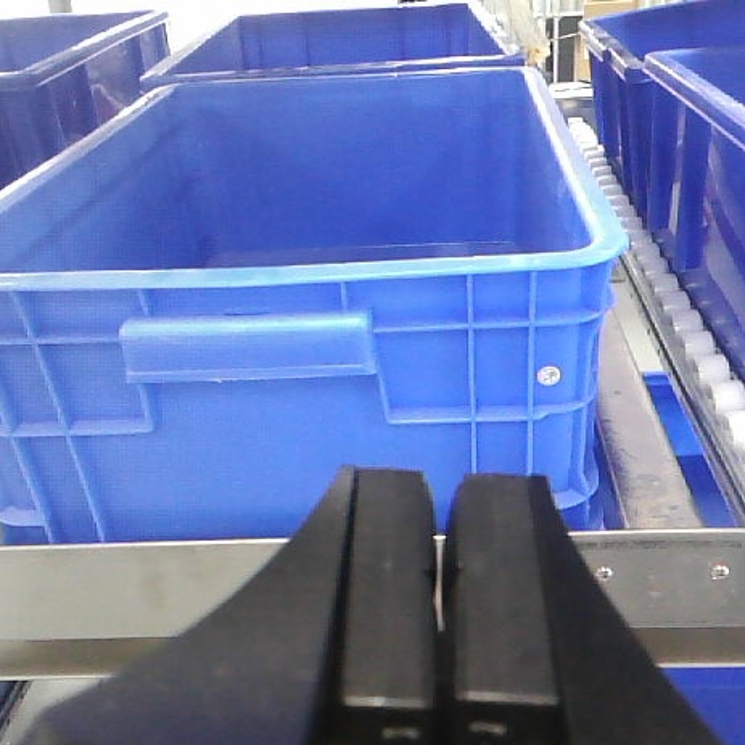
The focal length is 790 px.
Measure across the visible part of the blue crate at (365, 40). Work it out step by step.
Real size ~ 34.6 cm
Opposite edges: (179, 52), (501, 33)
Size in pixels = sqrt((501 - 179)**2 + (52 - 33)**2) = 323 px
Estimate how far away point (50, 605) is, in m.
0.429
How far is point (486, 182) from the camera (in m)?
0.729
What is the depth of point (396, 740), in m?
0.078
